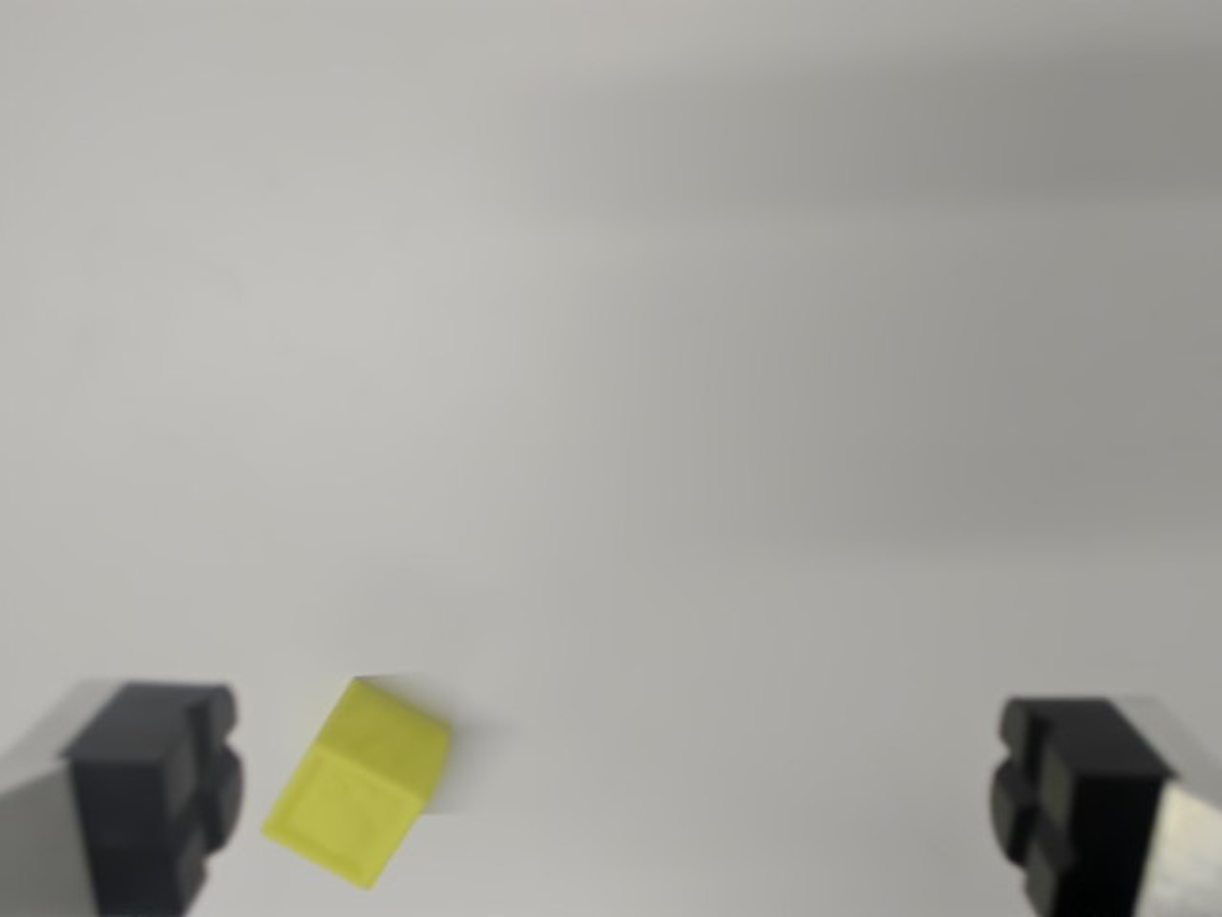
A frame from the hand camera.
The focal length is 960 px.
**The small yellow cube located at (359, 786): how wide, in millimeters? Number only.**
55

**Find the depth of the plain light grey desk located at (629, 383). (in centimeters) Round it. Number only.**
42

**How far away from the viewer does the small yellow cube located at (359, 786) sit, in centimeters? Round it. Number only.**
41

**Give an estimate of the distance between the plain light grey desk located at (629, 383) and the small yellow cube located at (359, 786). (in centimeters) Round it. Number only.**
21

